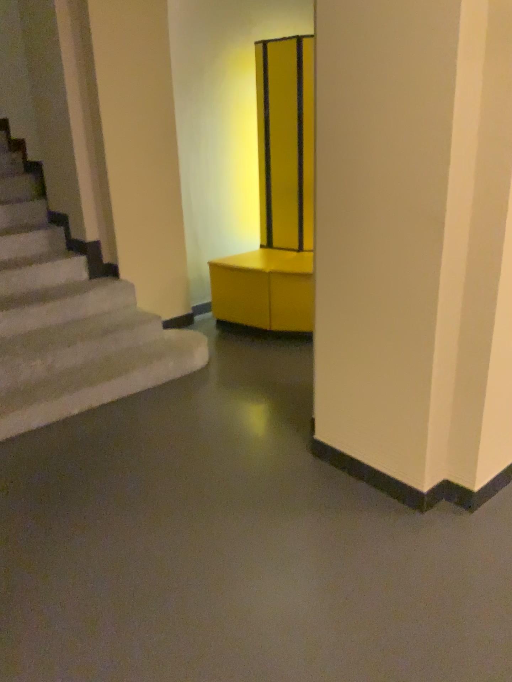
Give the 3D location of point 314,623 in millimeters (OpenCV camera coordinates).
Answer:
(177, 857, 1686)

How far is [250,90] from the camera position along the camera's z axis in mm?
4141

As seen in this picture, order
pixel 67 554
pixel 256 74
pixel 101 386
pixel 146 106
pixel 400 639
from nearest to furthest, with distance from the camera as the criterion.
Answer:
pixel 400 639 < pixel 67 554 < pixel 101 386 < pixel 146 106 < pixel 256 74

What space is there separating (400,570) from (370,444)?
1.71 ft

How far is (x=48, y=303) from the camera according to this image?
3498 millimetres

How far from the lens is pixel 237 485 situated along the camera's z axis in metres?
2.36

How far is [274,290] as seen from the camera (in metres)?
3.83

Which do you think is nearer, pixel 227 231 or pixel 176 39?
pixel 176 39

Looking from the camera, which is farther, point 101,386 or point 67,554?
point 101,386

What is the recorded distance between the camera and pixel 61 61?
3.52 m

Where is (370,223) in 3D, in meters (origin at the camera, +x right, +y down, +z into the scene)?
(0.41, -0.38, 2.00)

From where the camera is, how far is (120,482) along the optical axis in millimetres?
2406

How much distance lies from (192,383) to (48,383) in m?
0.78

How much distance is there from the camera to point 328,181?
208 cm

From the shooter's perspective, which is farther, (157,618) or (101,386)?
(101,386)

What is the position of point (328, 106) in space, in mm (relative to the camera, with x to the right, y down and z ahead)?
(258, -802, 2016)

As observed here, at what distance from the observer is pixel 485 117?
174cm

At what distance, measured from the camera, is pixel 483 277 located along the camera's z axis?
74.8 inches

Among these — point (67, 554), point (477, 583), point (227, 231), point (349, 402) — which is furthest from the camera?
point (227, 231)

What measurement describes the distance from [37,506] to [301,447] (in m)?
1.14

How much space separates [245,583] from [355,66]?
1730 millimetres

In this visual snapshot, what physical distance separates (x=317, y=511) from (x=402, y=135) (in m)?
1.37

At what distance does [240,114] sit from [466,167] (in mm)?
2805
